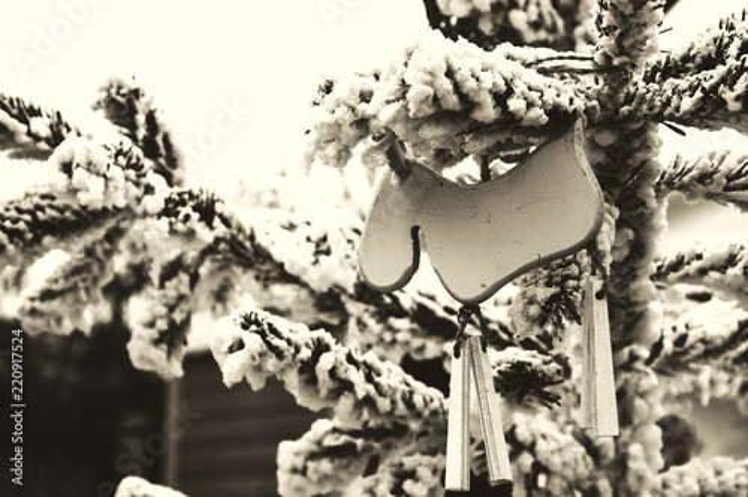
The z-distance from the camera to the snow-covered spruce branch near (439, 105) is 371 millimetres.
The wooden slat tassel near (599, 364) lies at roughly 423 millimetres from the camera.
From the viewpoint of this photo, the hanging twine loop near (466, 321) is 455 millimetres away.
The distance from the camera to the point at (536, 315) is 423 millimetres.
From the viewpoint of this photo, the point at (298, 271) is 531 millimetres away.
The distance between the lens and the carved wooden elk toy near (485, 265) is 429 millimetres.
